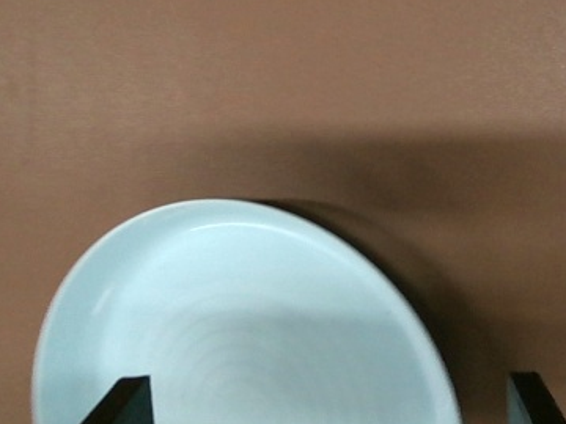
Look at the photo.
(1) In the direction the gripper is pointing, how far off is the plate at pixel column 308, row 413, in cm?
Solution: 7.3
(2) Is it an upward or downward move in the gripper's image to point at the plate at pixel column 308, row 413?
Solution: down
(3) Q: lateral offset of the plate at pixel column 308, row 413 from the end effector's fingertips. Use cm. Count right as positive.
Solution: -1.3
